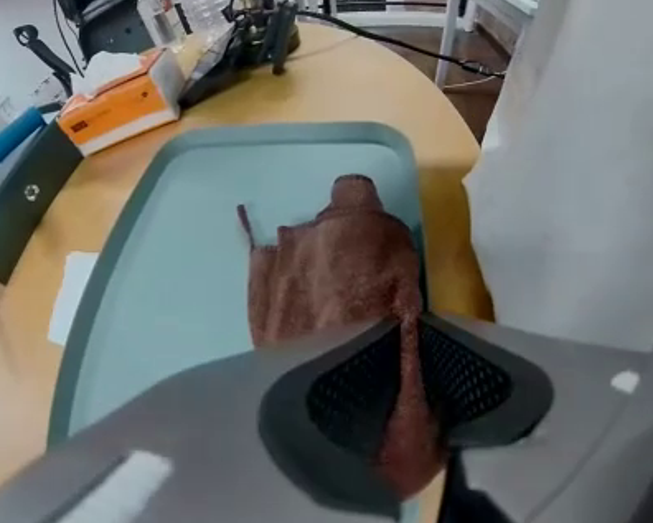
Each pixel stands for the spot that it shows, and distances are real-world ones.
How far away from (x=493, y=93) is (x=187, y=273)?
1.87 metres

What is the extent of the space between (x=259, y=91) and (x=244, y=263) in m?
0.22

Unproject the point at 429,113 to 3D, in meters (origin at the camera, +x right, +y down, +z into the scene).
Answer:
(0.100, -0.135, 0.196)

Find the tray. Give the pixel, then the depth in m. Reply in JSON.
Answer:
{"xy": [192, 271], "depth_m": 0.165}

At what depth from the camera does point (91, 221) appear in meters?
0.20

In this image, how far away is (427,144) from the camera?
0.18 metres

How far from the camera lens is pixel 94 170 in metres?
0.23

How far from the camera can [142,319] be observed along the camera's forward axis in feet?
0.51

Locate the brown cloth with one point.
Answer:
[338, 264]

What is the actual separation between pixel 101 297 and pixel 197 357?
4.08 inches

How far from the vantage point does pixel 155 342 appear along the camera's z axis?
5.84 inches

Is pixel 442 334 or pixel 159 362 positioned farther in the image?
pixel 159 362

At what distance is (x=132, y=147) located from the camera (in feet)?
0.76

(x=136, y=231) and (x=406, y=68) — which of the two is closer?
(x=136, y=231)

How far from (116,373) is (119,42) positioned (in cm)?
92.4

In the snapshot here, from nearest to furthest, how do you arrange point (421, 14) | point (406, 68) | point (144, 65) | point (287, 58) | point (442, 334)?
point (442, 334), point (144, 65), point (406, 68), point (287, 58), point (421, 14)

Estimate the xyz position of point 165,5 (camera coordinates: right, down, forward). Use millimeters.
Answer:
(-320, -474, 260)

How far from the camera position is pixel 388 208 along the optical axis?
0.543ft

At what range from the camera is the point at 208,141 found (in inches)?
8.17
